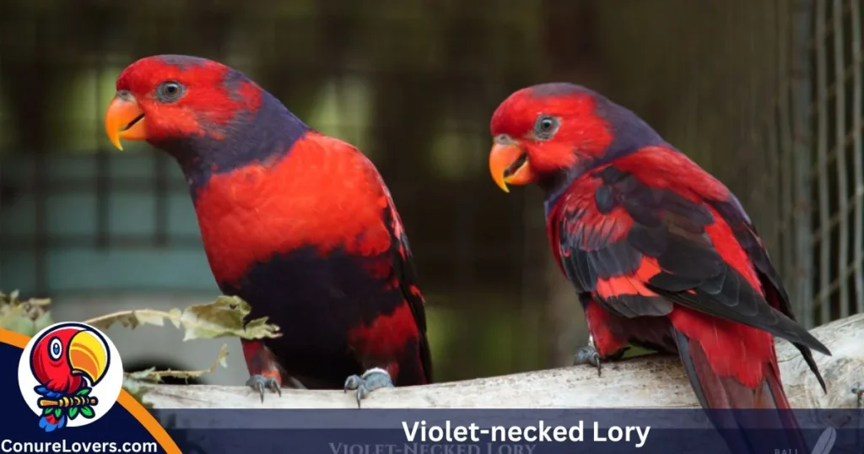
<question>What's the depth of the violet-necked lory at column 650, row 244 in this frame? Report lengths in centimetres. Round it.</question>
<answer>Approximately 80 centimetres</answer>
